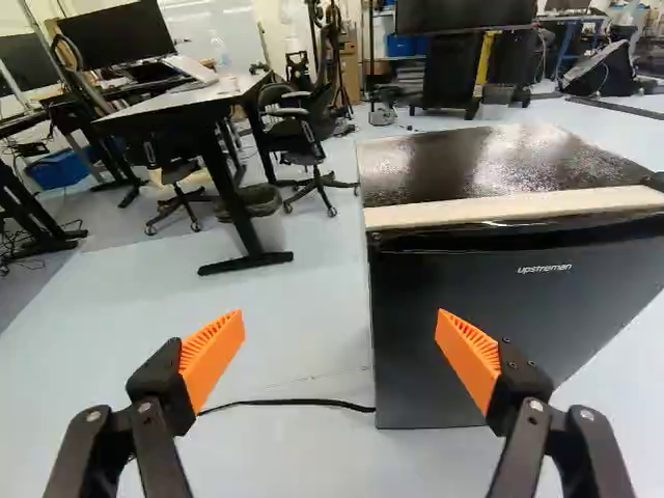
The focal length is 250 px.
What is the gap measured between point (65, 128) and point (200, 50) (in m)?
1.918

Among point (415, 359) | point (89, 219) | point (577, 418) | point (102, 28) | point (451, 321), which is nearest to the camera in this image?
point (577, 418)

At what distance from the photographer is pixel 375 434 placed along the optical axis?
2.599 feet

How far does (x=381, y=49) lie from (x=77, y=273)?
486.8 centimetres

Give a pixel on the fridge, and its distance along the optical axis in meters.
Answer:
(467, 289), 0.359 meters

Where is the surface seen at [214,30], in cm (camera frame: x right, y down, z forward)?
(-164.9, -293.8, 309.4)

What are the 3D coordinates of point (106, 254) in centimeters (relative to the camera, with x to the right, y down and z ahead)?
(-161.1, -3.4, 165.7)

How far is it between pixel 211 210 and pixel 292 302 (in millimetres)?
1283

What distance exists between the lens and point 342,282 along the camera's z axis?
4.268ft

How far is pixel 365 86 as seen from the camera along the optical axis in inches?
178.13

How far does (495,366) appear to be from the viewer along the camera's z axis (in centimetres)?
12.3

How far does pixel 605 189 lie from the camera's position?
0.344 meters

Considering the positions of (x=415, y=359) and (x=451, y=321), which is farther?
(x=415, y=359)

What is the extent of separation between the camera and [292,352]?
1028 millimetres

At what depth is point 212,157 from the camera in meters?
1.003

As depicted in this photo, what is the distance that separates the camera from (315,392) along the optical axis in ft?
2.954

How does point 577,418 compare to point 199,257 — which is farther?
point 199,257

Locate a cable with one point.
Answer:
(292, 403)

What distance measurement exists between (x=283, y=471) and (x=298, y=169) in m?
2.421
